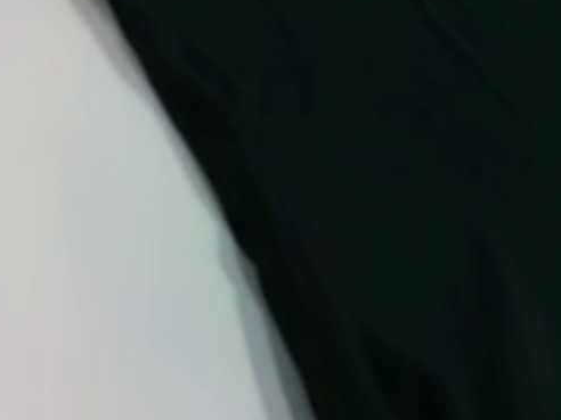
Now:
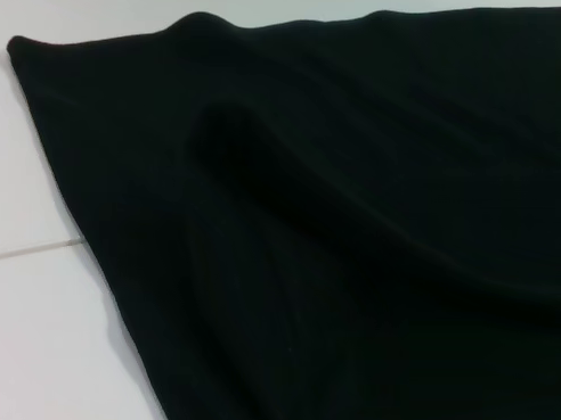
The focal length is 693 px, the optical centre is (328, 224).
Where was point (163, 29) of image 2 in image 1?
out of view
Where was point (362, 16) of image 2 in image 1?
out of view
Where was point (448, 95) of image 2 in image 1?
out of view
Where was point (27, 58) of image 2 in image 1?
out of view
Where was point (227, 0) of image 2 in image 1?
out of view
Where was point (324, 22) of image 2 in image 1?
out of view
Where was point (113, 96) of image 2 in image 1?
out of view
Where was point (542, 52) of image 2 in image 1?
out of view
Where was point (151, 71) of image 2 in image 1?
out of view
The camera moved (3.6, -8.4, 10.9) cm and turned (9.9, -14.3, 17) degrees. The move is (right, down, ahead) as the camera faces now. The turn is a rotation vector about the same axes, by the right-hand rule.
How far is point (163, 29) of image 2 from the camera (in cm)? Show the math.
Match in image 1: out of view, so can't triangulate
Depth ≈ 48.4 cm
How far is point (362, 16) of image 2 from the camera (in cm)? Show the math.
Match in image 1: out of view, so can't triangulate
Depth ≈ 55.6 cm
